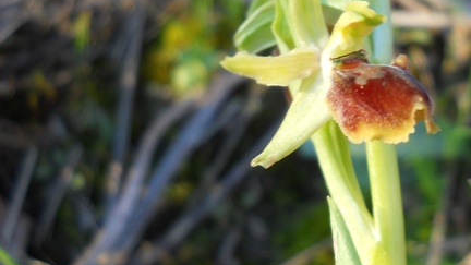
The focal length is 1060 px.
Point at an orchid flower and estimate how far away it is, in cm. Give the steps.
Position in the image: (335, 74)
Edge pixels: (278, 9), (405, 140)
Span in pixels = √((405 − 278)² + (140 − 9)²) = 182 px
Actual span ≈ 2.3 cm
Depth = focal length × actual span / span in pixels = 1060 × 2.3 / 182 = 13.4 cm
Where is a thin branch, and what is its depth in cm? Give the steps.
Position in the image: (125, 105)
Edge pixels: (108, 216), (139, 7)
Span in pixels = √((139 − 108)² + (216 − 7)²) = 211 px
Actual span ≈ 3.9 cm
Depth = focal length × actual span / span in pixels = 1060 × 3.9 / 211 = 19.6 cm
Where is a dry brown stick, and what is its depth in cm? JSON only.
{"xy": [160, 184], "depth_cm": 18.1}
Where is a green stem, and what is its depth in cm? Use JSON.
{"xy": [345, 185], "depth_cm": 13.7}
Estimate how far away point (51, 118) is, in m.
0.190
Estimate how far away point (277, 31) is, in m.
0.139
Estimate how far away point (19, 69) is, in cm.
19.2
